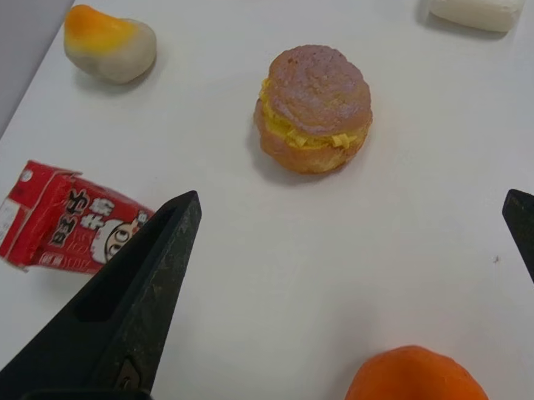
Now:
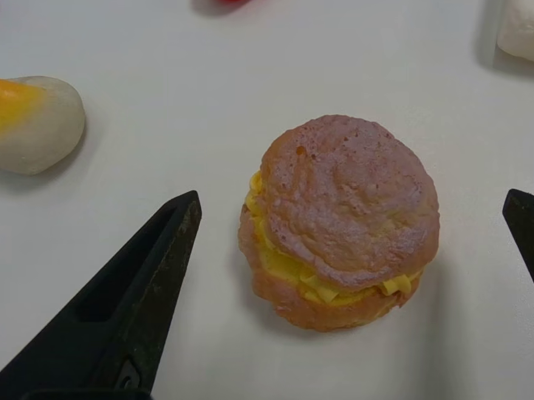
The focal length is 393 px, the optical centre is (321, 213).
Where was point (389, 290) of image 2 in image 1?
[336, 143]
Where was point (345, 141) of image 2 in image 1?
[314, 54]
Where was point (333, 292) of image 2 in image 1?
[304, 139]
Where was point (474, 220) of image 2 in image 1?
[400, 119]
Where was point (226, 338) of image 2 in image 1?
[242, 185]
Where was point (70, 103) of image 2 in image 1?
[150, 36]
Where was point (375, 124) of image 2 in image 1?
[335, 50]
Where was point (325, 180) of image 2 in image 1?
[302, 75]
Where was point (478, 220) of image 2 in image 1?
[403, 119]
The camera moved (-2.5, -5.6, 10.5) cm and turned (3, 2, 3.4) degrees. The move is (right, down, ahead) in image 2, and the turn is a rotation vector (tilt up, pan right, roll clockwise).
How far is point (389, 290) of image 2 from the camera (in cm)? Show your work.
In image 1: (336, 143)
Lens distortion: small
Corrected for the turn = (336, 143) rotated by (-3, -2, -3.4) degrees = (319, 164)
Disparity in y = 164 - 290 = -126 px
Pixels from centre = 164 - 213 = -49 px
Depth = (focal length · move down - pixels from centre · move ahead) / disparity = (393 · (-5.6) - (-49) · 10.5) / (-126) = (-2200.8 - (-514.5)) / (-126) = -1686.3 / (-126) = 13.4 cm
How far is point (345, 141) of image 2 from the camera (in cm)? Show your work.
In image 1: (314, 54)
Lens distortion: small
Corrected for the turn = (314, 54) rotated by (-3, -2, -3.4) degrees = (292, 78)
Disparity in y = 78 - 141 = -63 px
Pixels from centre = 78 - 213 = -135 px
Depth = (focal length · move down - pixels from centre · move ahead) / disparity = (393 · (-5.6) - (-135) · 10.5) / (-63) = (-2200.8 - (-1417.5)) / (-63) = -783.3 / (-63) = 12.4 cm
